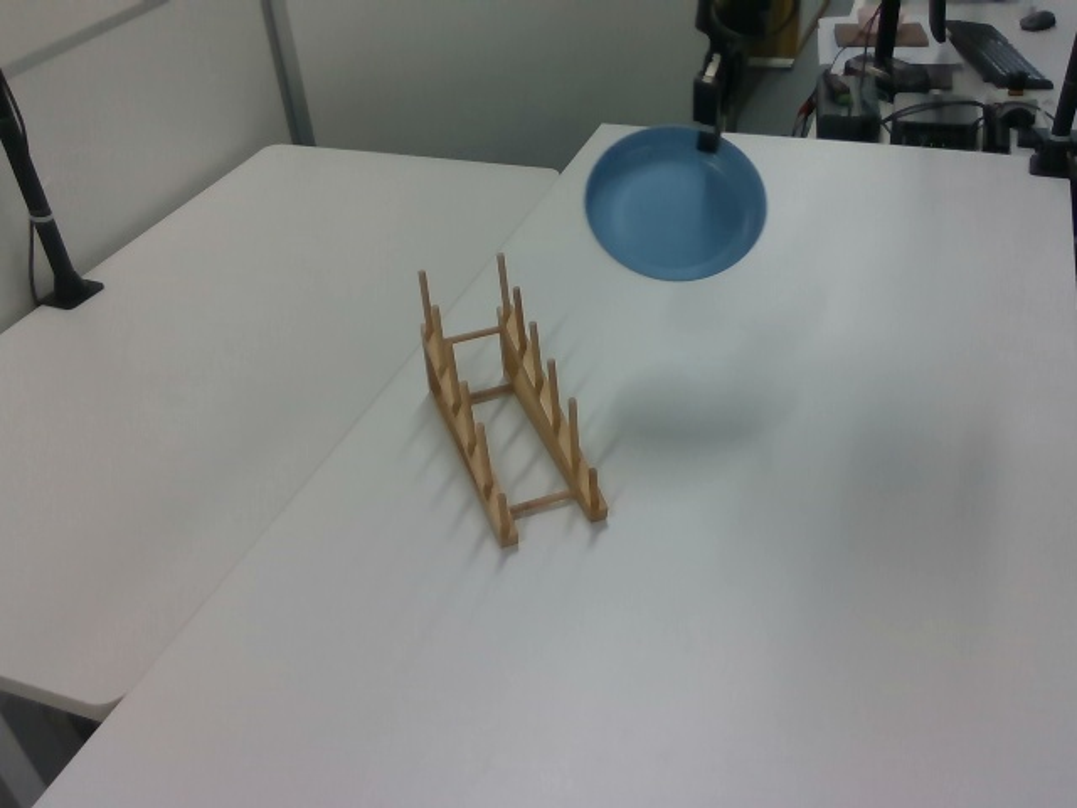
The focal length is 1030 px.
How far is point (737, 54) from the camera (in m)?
1.101
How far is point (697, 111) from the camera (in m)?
1.101
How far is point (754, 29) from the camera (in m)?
1.051
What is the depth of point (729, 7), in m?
1.036
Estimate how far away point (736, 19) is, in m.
1.040
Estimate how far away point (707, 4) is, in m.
1.050
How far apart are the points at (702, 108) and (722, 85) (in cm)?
3.2
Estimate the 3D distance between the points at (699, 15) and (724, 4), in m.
0.034
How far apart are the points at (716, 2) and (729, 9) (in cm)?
1.5
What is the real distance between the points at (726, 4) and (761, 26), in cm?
4.5
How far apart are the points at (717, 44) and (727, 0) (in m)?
0.043
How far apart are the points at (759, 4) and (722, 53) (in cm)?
5.8
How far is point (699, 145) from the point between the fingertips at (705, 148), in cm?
1.8
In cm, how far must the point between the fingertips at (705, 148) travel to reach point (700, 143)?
2.0
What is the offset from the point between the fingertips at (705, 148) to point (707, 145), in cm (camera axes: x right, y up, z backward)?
-0.1, -0.1, 2.0
